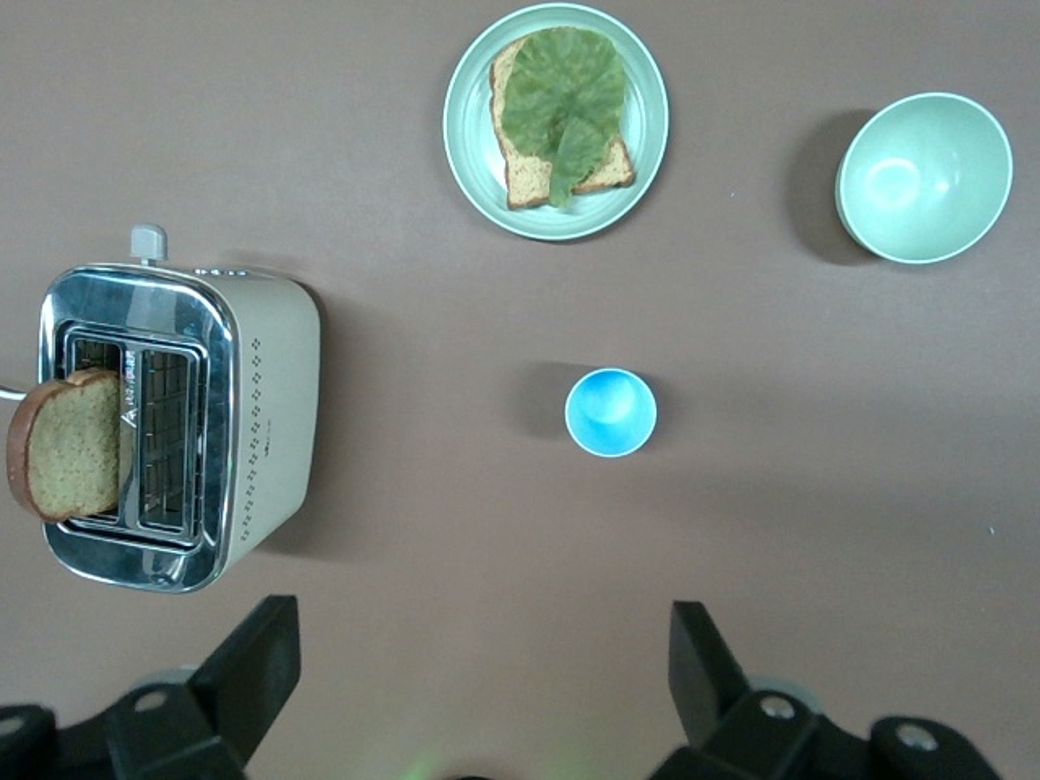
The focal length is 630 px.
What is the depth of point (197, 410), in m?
0.467
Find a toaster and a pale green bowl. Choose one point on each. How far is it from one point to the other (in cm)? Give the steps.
Toaster: at (268, 408), depth ≈ 51.5 cm
Pale green bowl: at (922, 176), depth ≈ 55.2 cm
Offset across the image ≈ 59.7 cm
Depth offset = 55.2 − 51.5 = 3.7 cm
Distance = √(offset across the image² + depth offset²) = √(59.7² + 3.7²) = 59.8 cm
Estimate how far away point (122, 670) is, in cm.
71.2
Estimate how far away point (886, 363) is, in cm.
59.3
